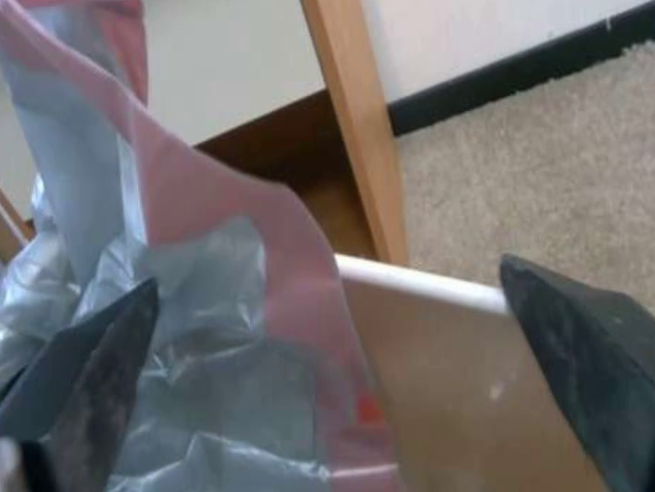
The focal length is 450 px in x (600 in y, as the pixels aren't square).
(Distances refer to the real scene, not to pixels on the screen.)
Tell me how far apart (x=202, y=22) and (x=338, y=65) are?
0.398 ft

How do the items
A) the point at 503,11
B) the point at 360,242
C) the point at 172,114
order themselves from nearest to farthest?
the point at 172,114 < the point at 360,242 < the point at 503,11

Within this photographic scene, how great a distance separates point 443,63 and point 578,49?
0.21 m

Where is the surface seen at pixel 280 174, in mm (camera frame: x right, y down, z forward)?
(-82, -92, 769)

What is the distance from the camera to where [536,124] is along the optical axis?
0.75m

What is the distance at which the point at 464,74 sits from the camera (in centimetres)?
79.9

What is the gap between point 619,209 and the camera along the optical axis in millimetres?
610

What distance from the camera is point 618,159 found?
2.149 feet

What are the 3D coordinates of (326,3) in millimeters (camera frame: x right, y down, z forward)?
(-2, -162, 403)

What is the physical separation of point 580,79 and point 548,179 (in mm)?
189

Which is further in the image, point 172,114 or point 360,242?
point 360,242

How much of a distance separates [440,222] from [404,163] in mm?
142

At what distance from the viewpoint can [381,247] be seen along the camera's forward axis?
50.5 centimetres

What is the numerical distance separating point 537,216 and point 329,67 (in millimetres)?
385

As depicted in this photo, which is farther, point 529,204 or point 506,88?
point 506,88

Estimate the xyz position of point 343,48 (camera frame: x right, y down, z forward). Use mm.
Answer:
(15, -149, 456)

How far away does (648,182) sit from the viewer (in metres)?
0.62

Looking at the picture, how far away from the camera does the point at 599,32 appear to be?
0.76m

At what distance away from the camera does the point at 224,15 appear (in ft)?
1.24

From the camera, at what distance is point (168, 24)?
380 millimetres

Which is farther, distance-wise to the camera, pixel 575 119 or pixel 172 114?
pixel 575 119

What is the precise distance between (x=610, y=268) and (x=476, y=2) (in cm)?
36.6

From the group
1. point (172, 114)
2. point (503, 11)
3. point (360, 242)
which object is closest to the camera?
point (172, 114)
